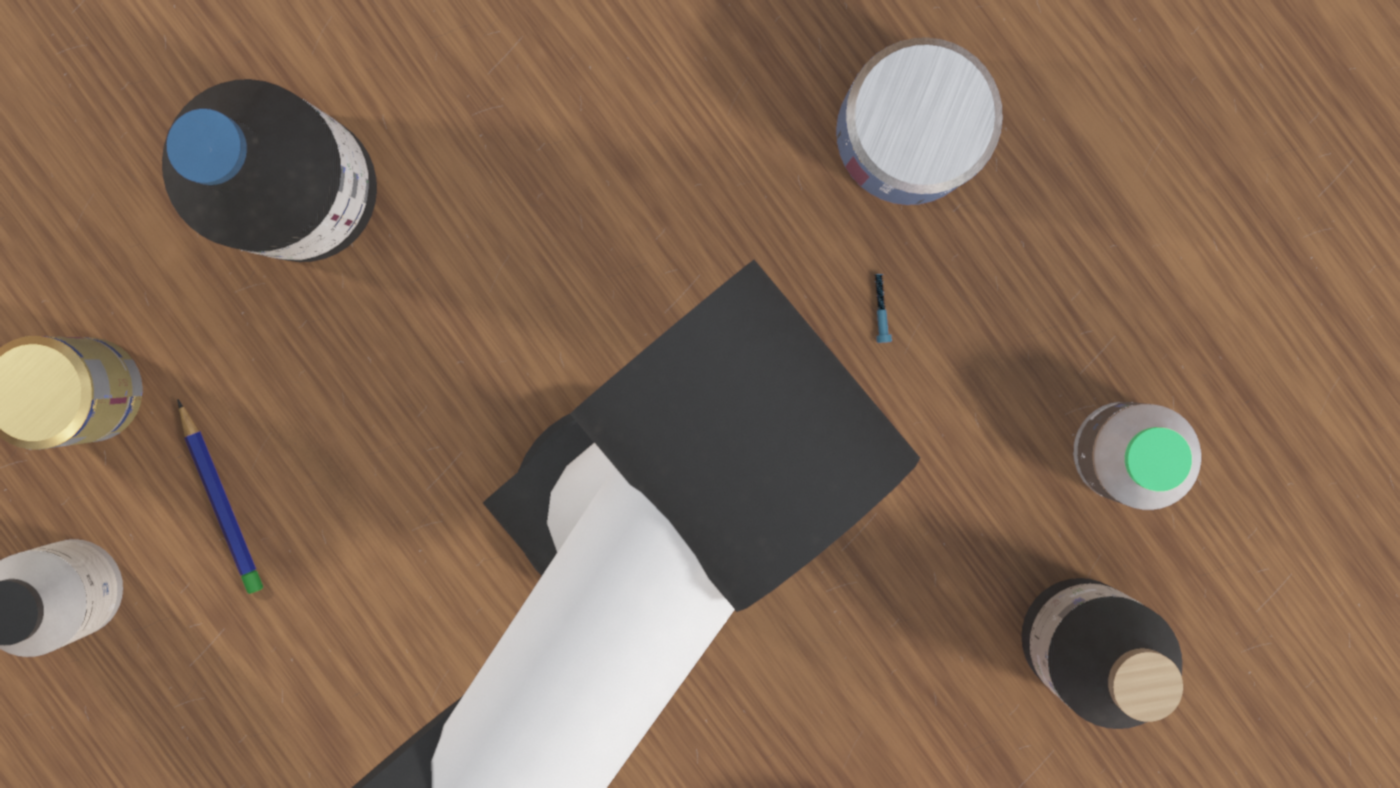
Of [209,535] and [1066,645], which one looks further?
[209,535]

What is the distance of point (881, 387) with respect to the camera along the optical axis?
151.1cm

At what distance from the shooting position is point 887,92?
1399mm

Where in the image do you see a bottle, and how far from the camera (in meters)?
[56, 596], 1.391 meters

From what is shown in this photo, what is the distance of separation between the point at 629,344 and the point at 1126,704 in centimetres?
35.6

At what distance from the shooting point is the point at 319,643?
151.2cm

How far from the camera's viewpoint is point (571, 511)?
1225 millimetres

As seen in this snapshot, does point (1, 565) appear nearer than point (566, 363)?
Yes

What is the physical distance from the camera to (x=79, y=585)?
1414mm

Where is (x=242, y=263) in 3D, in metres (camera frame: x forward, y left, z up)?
(1.510, 0.233, 0.067)

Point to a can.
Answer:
(919, 121)

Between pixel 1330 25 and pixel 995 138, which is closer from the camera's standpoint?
pixel 995 138

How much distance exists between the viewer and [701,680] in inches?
59.55

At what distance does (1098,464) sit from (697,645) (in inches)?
18.92

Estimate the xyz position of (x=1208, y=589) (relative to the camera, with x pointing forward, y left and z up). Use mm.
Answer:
(1512, -260, -100)

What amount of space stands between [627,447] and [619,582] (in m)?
0.053

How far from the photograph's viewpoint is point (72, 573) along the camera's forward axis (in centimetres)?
141.3

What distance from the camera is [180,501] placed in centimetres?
151.2

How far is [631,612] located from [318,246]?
50.4cm
